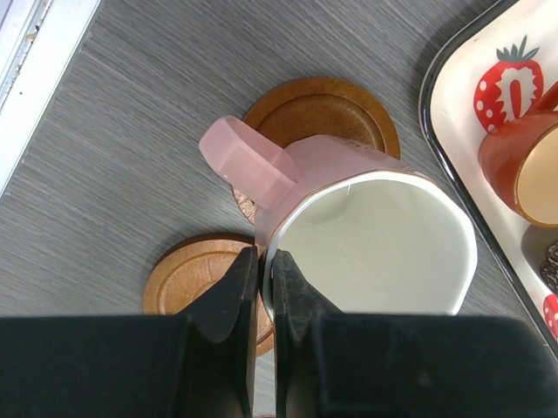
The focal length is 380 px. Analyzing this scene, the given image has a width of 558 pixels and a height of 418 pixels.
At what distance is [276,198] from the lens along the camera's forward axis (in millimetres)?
143

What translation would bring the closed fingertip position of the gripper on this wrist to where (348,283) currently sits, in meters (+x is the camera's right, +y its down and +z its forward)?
(0.041, 0.018, 0.037)

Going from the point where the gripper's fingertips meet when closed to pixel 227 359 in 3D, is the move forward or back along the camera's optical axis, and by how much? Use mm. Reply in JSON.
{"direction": "back", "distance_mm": 94}

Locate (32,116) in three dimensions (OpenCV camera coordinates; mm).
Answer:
(-149, -56, 222)

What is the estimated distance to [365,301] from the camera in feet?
0.575

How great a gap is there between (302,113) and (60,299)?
0.697 feet

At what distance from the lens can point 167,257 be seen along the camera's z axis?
0.250m

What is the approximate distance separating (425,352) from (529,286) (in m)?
0.328

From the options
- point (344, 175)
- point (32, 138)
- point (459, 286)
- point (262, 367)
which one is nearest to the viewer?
point (344, 175)

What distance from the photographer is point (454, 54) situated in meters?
0.222

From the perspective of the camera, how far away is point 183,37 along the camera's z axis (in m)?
0.211

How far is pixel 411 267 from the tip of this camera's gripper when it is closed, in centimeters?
7.0

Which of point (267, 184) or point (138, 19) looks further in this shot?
point (138, 19)

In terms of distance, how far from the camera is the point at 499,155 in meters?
0.221

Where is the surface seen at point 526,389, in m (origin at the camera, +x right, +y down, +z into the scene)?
(0.020, 0.015, 0.030)

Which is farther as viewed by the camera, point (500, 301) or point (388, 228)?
point (500, 301)

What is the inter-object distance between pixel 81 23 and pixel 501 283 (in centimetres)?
34.6

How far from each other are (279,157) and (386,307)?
0.083m

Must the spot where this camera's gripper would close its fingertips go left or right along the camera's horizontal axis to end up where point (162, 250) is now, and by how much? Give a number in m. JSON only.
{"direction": "left", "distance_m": 0.074}

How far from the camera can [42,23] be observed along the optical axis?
8.23 inches

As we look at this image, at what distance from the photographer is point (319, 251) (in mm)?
208

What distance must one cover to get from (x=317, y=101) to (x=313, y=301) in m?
0.158

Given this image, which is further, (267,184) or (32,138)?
(32,138)

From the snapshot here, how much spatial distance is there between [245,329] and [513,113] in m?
0.244

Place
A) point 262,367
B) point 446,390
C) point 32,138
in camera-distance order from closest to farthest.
point 446,390, point 32,138, point 262,367

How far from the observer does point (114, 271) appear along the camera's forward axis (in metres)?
0.260

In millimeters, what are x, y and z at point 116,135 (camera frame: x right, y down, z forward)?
(-99, -45, 226)
